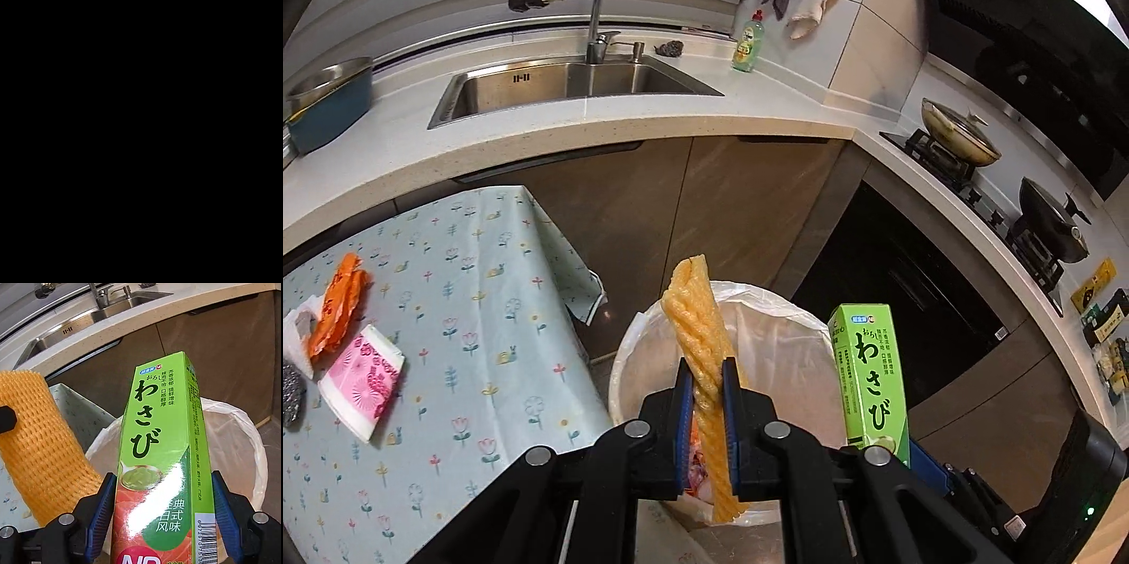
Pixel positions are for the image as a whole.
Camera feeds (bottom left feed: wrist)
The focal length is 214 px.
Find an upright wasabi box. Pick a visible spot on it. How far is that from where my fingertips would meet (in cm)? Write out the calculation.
Where the fingertips would meet: at (165, 484), depth ≈ 12.9 cm
Upright wasabi box: at (165, 469), depth ≈ 10.6 cm
Forward = object depth - fingertip depth = 10.6 - 12.9 = -2.3 cm
Right of the fingertips ≈ 0.0 cm
Down from the fingertips ≈ -1.4 cm
Distance = √(forward² + right² + down²) = √((-2.3)² + 0.0² + (-1.4)²) = 2.7 cm
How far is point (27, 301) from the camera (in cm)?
76.7
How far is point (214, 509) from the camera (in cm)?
10.0
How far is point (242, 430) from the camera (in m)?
0.266
